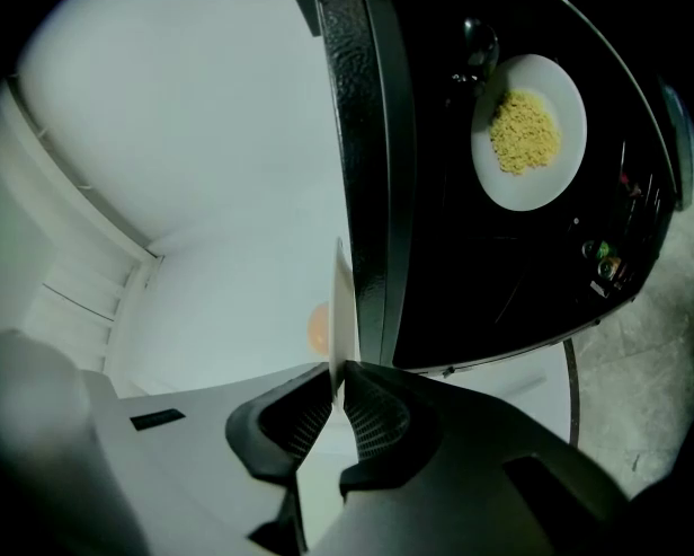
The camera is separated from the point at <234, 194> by 705 millimetres.
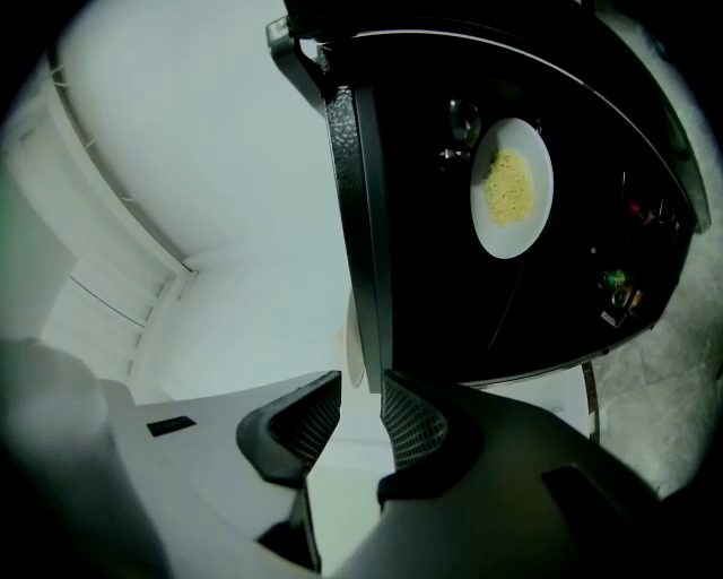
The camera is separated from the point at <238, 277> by 1030 millimetres.
